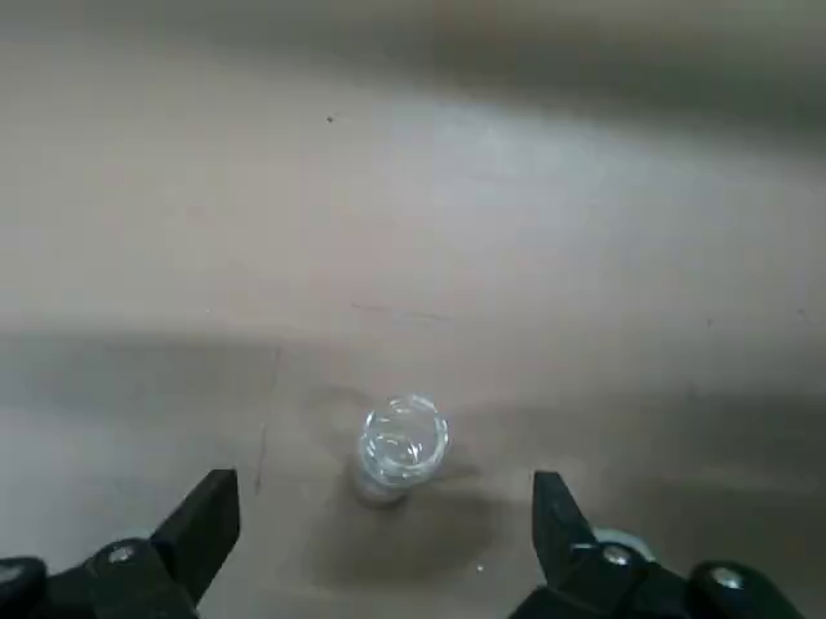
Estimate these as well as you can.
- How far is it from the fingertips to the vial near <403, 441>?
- 44 millimeters.
